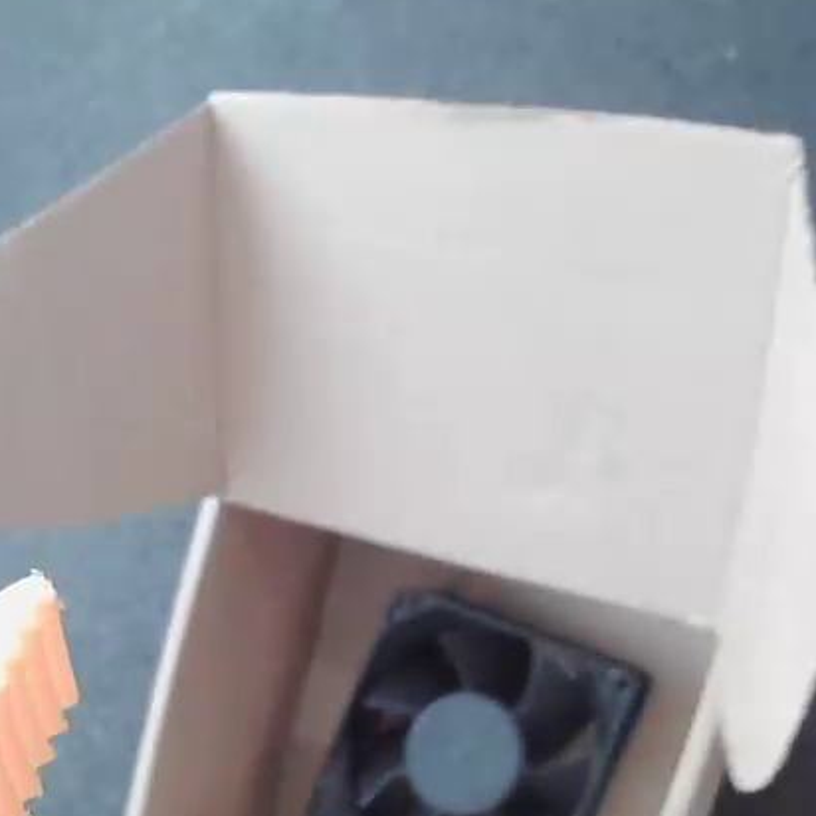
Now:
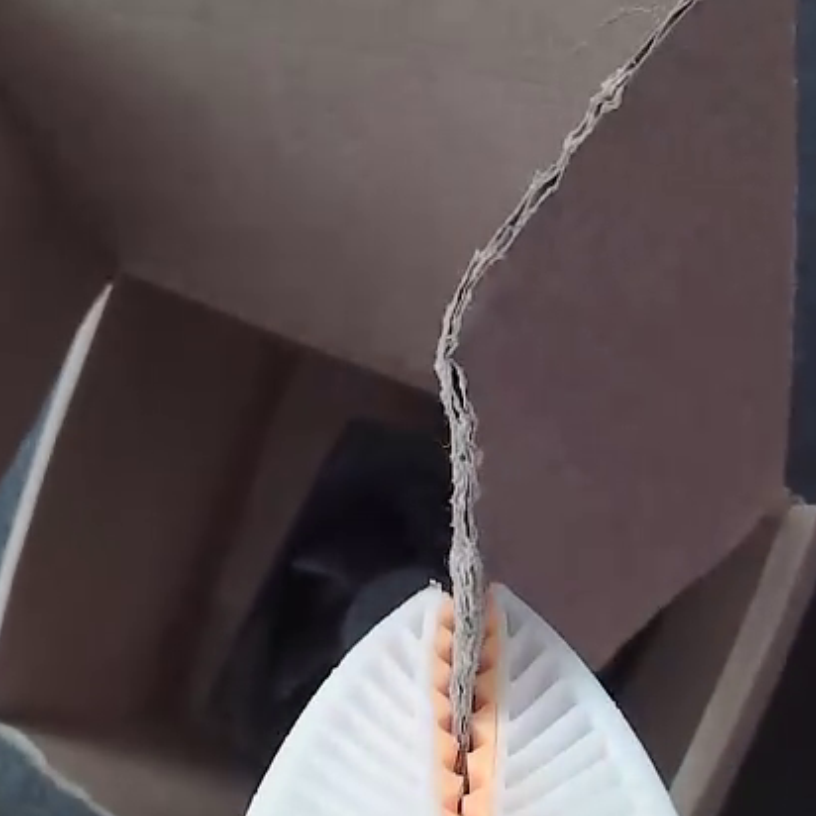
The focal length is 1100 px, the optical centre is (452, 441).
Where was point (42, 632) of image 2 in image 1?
[180, 773]
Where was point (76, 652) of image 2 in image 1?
[203, 785]
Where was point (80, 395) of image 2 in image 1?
[197, 594]
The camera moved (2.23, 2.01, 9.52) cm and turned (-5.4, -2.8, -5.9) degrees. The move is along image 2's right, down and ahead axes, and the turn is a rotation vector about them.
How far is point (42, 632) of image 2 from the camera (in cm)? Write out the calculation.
In image 1: (180, 773)
Lens distortion: too large to triangulate
Depth by eye ≈ 26.2 cm
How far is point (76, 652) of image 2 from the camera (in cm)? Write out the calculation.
In image 1: (203, 785)
Lens distortion: too large to triangulate
Depth by eye ≈ 27.4 cm
